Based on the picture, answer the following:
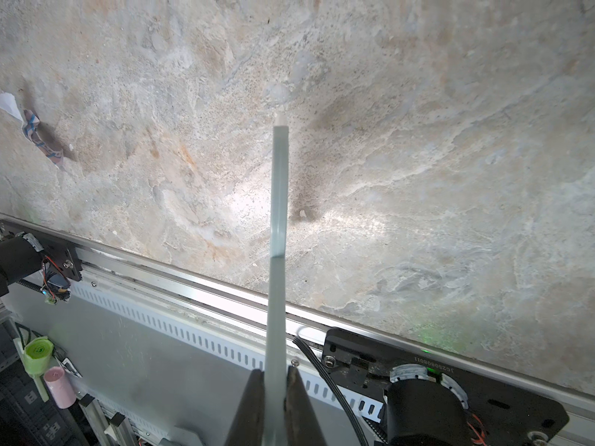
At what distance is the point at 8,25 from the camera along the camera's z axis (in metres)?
0.250

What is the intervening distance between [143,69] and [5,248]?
37.8 centimetres

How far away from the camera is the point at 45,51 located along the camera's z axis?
249 millimetres

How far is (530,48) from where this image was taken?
0.162 meters

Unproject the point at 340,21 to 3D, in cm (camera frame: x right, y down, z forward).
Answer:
(2.6, -12.3, 17.8)

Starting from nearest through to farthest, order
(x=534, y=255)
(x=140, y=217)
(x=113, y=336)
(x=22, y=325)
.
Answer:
1. (x=534, y=255)
2. (x=140, y=217)
3. (x=113, y=336)
4. (x=22, y=325)

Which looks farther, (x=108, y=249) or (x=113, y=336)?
(x=113, y=336)

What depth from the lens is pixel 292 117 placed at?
0.679ft

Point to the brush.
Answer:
(279, 231)

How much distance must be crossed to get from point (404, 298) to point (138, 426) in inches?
28.76

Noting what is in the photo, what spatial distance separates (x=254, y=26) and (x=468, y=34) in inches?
5.38

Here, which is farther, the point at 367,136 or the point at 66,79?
the point at 66,79

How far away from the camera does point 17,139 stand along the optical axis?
0.314 m

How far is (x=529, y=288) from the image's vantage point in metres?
0.204

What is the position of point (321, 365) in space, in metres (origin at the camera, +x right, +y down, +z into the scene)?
(0.024, 0.145, 0.267)

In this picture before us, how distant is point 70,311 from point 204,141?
0.492 metres

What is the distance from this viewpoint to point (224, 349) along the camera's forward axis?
0.335 metres

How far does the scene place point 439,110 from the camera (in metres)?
0.181
